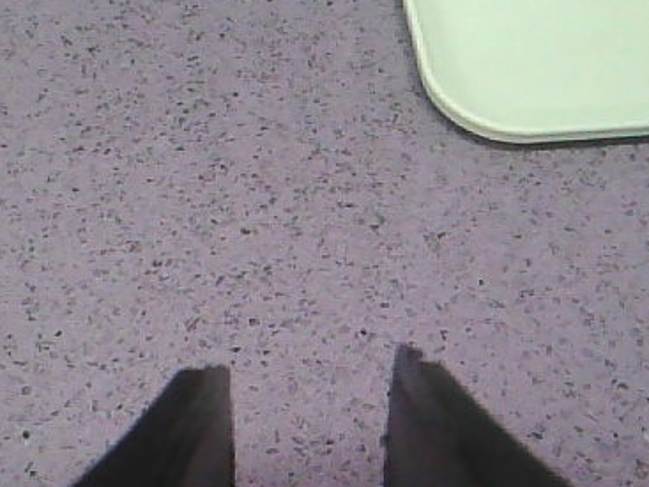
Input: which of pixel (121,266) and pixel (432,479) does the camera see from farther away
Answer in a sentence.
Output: Between pixel (121,266) and pixel (432,479), the greater distance from the camera belongs to pixel (121,266).
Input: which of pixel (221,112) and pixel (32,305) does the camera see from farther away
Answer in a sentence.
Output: Between pixel (221,112) and pixel (32,305), the greater distance from the camera belongs to pixel (221,112).
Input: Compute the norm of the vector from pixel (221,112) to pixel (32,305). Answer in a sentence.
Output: The vector from pixel (221,112) to pixel (32,305) has a length of 9.8 centimeters.
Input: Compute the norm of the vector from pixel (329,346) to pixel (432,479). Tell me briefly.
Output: Straight-line distance, pixel (329,346) to pixel (432,479): 17.6 centimeters.
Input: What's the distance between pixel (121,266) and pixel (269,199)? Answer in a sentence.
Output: Measured point to point, pixel (121,266) and pixel (269,199) are 5.5 centimeters apart.
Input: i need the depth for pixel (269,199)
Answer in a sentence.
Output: The picture puts pixel (269,199) at a depth of 30.0 centimeters.
